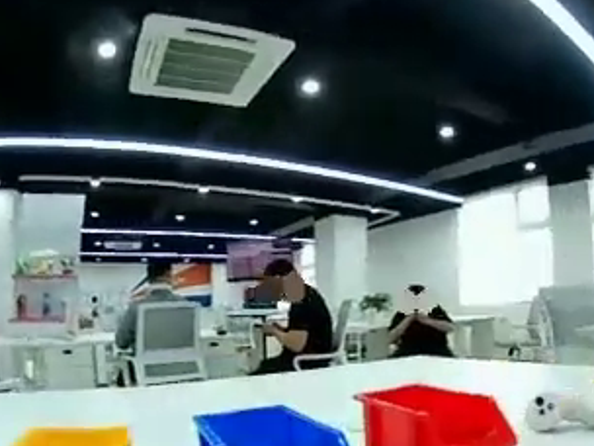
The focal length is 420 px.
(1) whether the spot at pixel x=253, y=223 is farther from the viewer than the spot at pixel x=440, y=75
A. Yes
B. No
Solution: A
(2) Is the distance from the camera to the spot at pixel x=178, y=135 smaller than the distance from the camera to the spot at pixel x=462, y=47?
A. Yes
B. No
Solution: B
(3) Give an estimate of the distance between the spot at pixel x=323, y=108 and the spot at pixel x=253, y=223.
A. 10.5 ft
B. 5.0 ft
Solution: A
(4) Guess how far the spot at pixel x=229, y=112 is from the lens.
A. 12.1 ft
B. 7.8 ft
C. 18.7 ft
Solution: A
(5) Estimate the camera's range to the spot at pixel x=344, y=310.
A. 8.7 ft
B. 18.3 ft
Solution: A
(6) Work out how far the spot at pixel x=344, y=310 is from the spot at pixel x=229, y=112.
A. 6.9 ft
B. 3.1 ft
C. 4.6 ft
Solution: A
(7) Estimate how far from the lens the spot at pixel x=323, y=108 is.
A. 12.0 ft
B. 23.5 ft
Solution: A
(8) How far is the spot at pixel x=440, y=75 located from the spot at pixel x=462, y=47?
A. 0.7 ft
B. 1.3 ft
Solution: B
